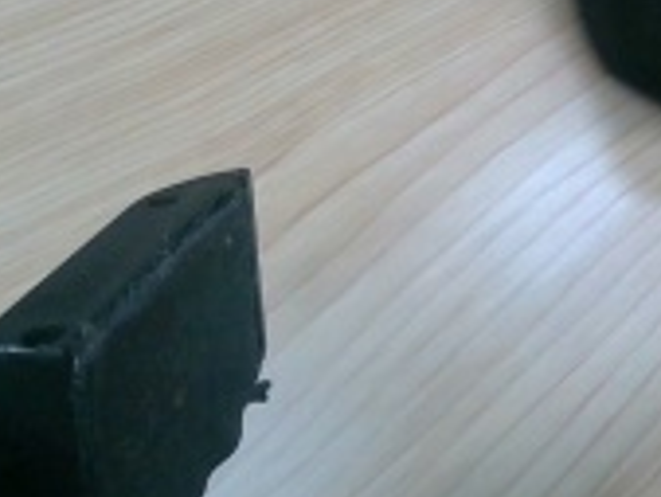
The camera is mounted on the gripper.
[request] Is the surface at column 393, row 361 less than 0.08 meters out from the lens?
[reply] No
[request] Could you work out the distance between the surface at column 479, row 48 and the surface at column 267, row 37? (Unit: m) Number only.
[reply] 0.046
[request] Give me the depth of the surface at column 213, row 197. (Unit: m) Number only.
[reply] 0.097
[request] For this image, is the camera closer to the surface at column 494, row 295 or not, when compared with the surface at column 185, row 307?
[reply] No
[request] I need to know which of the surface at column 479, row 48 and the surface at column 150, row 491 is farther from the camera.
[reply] surface at column 479, row 48
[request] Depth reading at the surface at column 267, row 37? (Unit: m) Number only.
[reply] 0.191
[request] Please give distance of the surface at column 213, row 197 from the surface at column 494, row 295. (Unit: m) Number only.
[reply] 0.069
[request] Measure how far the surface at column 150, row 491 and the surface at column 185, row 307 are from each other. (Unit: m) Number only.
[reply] 0.017
